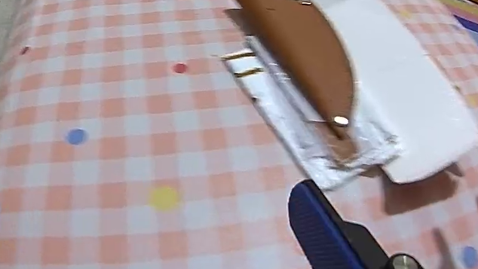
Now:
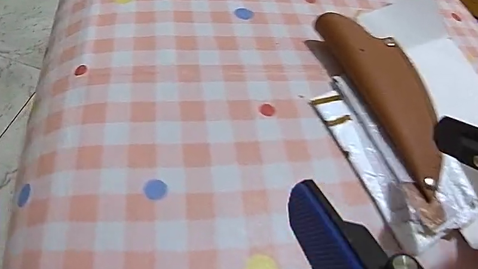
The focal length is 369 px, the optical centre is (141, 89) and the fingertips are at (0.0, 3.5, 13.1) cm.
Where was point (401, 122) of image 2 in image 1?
[310, 70]
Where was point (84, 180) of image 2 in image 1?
[19, 138]
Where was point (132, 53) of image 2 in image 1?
[67, 33]
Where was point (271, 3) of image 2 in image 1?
out of view
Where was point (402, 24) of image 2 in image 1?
out of view
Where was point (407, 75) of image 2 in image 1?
[320, 28]
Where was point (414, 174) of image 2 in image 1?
[324, 114]
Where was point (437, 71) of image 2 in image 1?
[357, 25]
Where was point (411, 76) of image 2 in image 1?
[325, 29]
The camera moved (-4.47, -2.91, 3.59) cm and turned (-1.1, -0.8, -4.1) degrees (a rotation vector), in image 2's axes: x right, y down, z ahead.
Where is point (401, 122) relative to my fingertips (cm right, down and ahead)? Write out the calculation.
Same point in image 1: (310, 70)
Lens distortion: too large to triangulate
Depth by eye ≈ 17.9 cm
Right of the camera ≈ 15.5 cm
Down from the camera ≈ 2.0 cm
From the fingertips = (right, down, depth) - fingertips = (15.5, 2.0, 17.9) - (0.0, 3.5, 13.1) = (15.5, -1.5, 4.8) cm
Would closing now pinch that exact spot? no
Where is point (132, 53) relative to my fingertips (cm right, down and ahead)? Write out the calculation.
Same point in image 1: (67, 33)
Lens distortion: small
Without the rotation = (67, 33) rotated by (1.1, 0.8, 4.1) degrees = (77, 21)
Disparity in x = 77 - 132 = -55 px
Pixels from centre = 77 - 141 = -64 px
Depth = (focal length × move right - pixels from centre × move ahead) / disparity = (369 × (-4.47) - (-64) × 3.59) / (-55) = (-1649.43 - (-229.76)) / (-55) = -1419.67 / (-55) = 25.8 cm
Right of the camera = (x - centre x) × depth / focal length = (132 - 141) × 25.8 / 369 = -0.6 cm
Down from the camera = (y - centre y) × depth / focal length = (53 - 89) × 25.8 / 369 = -2.5 cm
From the fingertips = (right, down, depth) - fingertips = (-0.6, -2.5, 25.8) - (0.0, 3.5, 13.1) = (-0.6, -6.0, 12.7) cm
Would closing now pinch that exact spot? no
